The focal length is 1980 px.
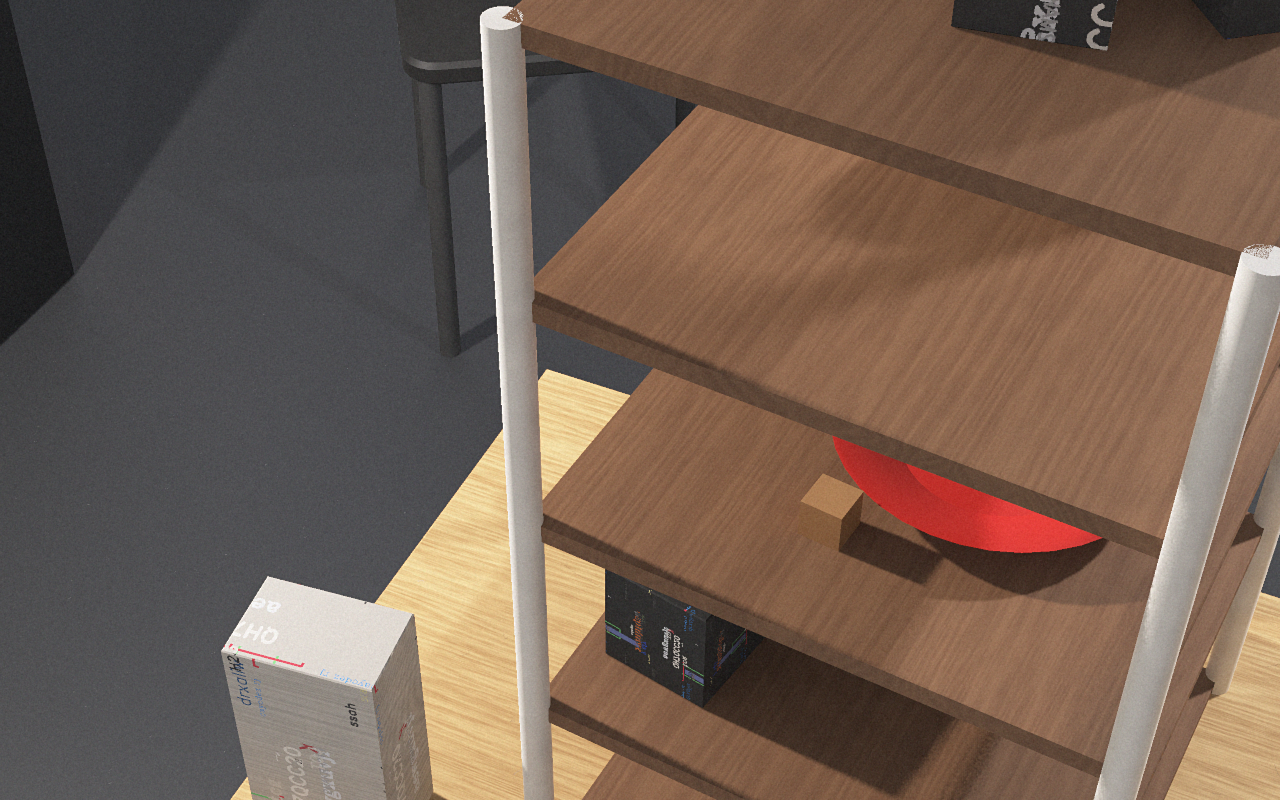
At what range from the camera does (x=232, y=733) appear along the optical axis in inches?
85.56

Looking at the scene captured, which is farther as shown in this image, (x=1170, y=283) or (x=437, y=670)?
(x=437, y=670)

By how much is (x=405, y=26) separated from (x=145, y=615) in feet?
2.499

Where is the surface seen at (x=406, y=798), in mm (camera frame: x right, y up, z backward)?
(-141, -240, -1192)

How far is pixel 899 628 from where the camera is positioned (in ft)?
3.108

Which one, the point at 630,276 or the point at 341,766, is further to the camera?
the point at 341,766

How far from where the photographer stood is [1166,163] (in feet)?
2.393

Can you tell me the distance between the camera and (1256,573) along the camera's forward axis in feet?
4.019

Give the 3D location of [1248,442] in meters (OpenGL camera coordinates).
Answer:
(0.321, -0.022, -1.043)

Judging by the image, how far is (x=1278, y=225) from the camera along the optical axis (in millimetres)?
702

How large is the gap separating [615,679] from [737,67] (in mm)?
445

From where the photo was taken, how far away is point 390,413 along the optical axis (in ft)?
8.372

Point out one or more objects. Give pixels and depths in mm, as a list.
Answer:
- cube (830, 512): 972 mm

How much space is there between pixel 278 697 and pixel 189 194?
1.888 m

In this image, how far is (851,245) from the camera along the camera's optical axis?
0.928m

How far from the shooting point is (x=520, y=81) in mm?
814

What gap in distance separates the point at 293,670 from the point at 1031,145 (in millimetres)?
552

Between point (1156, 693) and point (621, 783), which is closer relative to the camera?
point (1156, 693)
